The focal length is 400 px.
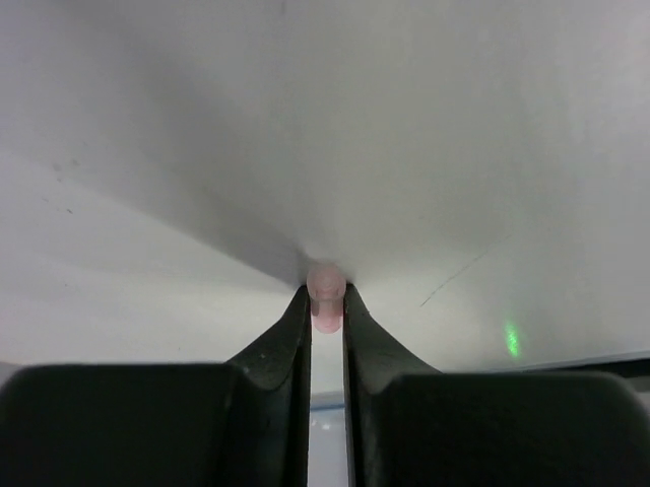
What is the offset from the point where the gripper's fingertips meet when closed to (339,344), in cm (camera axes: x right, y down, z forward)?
(0.7, 3.6, 7.0)

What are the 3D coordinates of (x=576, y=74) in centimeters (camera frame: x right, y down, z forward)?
(4.3, -3.0, 6.8)

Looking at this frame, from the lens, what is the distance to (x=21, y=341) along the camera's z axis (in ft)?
0.72

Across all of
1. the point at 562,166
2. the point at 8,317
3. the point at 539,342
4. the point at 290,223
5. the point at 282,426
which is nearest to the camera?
the point at 282,426

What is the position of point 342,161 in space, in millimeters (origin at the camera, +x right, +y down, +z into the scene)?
(3, -19, 89)

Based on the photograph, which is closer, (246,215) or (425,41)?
(425,41)

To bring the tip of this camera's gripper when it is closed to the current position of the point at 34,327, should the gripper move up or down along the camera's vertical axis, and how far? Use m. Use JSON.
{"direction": "down", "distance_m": 0.022}

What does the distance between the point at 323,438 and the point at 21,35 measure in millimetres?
588

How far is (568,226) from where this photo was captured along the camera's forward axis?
0.369 feet

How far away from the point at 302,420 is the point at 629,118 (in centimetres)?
9.5

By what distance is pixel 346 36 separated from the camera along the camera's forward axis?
0.205ft

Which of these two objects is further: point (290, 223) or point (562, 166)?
point (290, 223)

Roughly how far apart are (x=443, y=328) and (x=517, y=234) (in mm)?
91

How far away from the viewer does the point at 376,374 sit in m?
0.07

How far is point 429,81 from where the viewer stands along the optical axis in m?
0.07

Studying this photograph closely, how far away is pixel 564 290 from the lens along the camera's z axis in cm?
15.5

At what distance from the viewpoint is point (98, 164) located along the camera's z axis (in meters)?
0.09

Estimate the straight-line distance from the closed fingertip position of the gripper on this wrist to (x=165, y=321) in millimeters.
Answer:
86

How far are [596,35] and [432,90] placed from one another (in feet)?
0.09

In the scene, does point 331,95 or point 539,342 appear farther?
point 539,342

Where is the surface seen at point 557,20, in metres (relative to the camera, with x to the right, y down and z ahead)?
(0.035, -0.034, 0.060)

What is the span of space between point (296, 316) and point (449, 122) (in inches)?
2.53

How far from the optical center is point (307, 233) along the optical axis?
0.381ft

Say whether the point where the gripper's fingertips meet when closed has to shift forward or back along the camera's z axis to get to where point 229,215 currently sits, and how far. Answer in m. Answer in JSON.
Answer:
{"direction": "back", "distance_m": 0.042}

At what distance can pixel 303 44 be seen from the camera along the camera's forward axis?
0.06 metres

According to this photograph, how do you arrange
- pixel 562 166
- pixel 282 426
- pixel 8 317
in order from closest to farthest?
pixel 282 426
pixel 562 166
pixel 8 317
